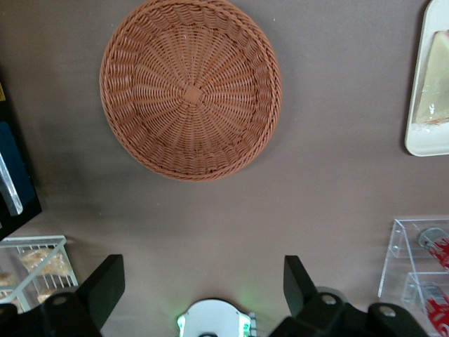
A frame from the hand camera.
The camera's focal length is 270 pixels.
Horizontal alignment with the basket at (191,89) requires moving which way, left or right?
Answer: left
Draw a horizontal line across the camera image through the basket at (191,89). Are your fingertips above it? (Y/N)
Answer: N
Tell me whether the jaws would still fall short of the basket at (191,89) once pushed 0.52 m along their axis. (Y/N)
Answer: N
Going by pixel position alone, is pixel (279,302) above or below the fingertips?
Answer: below
